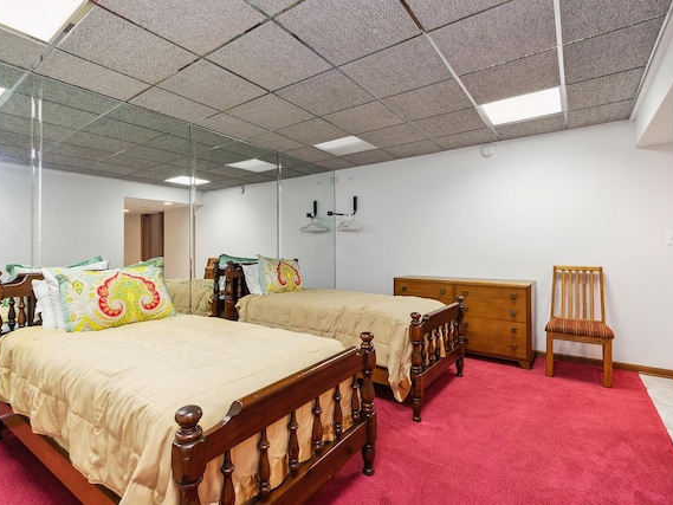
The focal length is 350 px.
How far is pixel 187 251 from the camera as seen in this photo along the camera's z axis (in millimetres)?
3485

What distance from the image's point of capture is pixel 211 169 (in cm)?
384

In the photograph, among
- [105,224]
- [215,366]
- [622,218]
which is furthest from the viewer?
[622,218]

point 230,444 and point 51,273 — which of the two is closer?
point 230,444

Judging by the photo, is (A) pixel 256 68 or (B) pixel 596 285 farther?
(B) pixel 596 285

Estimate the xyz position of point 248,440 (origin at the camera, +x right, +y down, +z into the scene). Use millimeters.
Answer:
(-309, 662, 1229)

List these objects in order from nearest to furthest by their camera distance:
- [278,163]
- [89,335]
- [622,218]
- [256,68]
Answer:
1. [89,335]
2. [256,68]
3. [622,218]
4. [278,163]

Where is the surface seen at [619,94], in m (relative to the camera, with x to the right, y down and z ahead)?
(2.23, -1.25, 2.84)

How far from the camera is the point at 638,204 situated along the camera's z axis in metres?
3.39

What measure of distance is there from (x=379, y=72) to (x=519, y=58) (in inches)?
35.3

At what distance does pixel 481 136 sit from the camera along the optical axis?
3867 mm

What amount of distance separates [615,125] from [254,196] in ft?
12.8

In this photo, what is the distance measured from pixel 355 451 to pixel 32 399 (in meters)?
1.50

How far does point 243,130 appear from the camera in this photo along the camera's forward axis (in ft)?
11.9

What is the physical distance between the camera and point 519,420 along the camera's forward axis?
7.99ft

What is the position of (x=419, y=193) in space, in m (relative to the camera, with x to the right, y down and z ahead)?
(1.08, -0.77, 4.64)

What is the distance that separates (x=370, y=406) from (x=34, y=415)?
5.02ft

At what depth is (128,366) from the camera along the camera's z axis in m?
1.39

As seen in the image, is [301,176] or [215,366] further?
[301,176]

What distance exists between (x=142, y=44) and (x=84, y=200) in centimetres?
143

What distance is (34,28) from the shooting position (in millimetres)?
1884

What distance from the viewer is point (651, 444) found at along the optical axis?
2.14 m

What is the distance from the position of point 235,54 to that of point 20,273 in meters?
1.99
